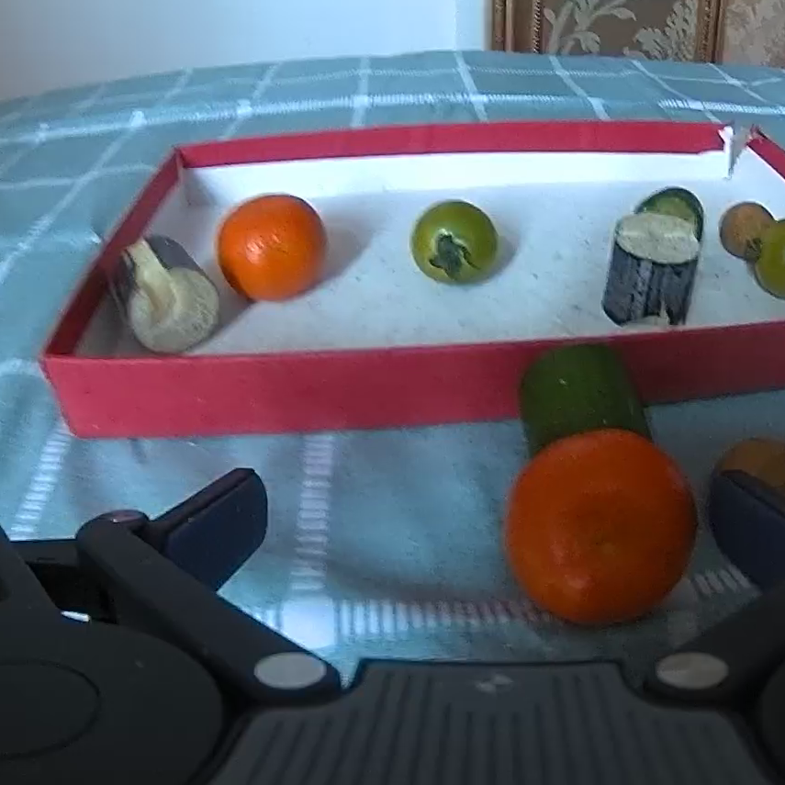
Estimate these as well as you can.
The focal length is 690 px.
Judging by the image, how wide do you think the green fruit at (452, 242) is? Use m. 0.033 metres
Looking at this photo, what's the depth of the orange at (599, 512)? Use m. 0.132 metres
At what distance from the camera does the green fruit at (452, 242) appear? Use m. 0.255 metres
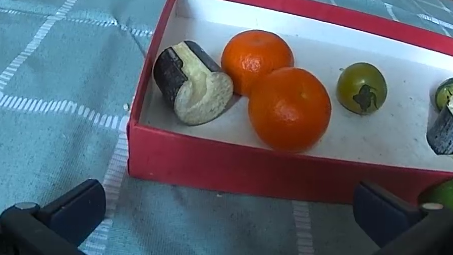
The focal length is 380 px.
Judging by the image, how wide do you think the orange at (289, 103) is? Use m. 0.043 metres
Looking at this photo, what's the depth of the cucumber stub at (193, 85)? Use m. 0.190 metres
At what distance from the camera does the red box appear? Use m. 0.155 metres
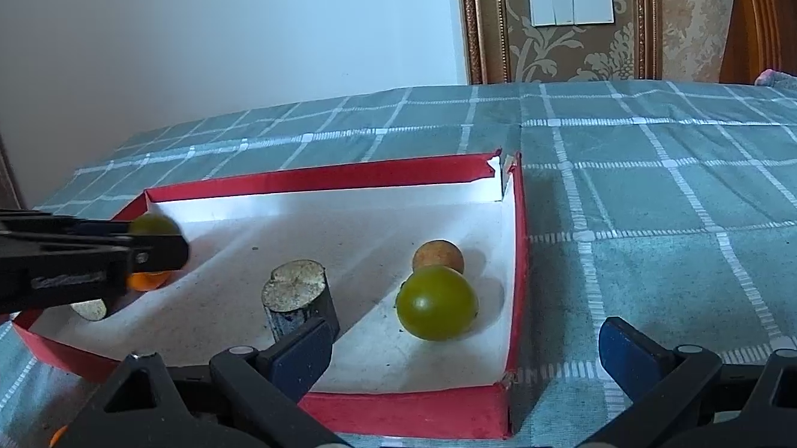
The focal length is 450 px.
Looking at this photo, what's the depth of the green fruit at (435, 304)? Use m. 0.188 metres
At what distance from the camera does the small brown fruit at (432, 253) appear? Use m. 0.224 metres
